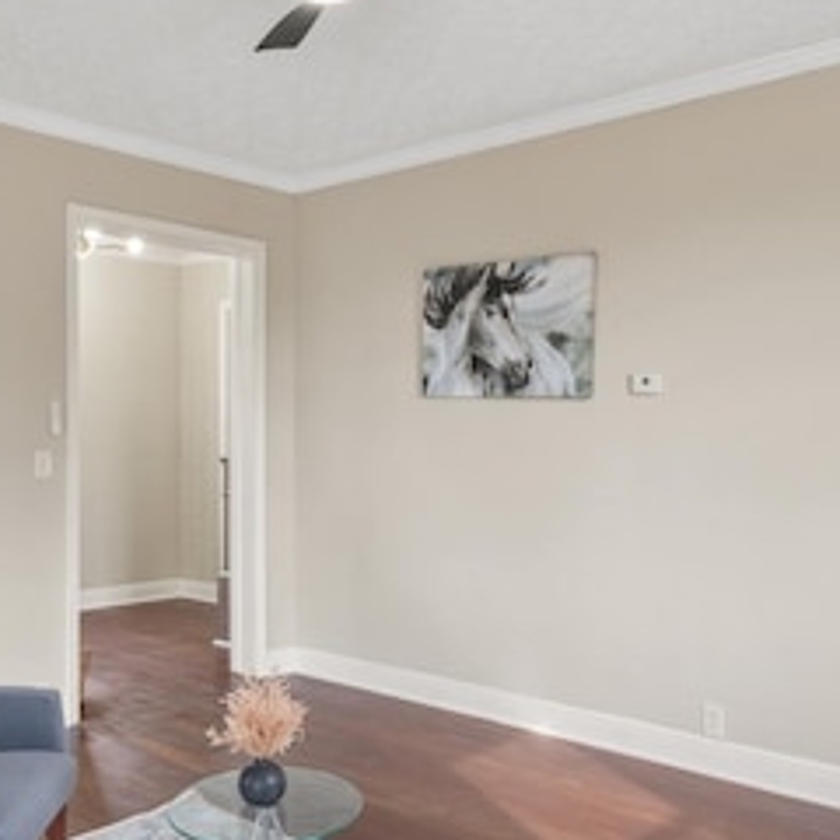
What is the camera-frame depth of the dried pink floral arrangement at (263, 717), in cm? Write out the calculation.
Edges: (207, 731), (304, 730)
Physical span parallel to the image plane ≈ 22.9 cm
Span in the image = √((304 - 207)² + (731 - 730)²) = 97 px
Focal length ≈ 960 px
Depth = focal length · physical span / span in the image = 960 · 22.9 / 97 = 226.6 cm
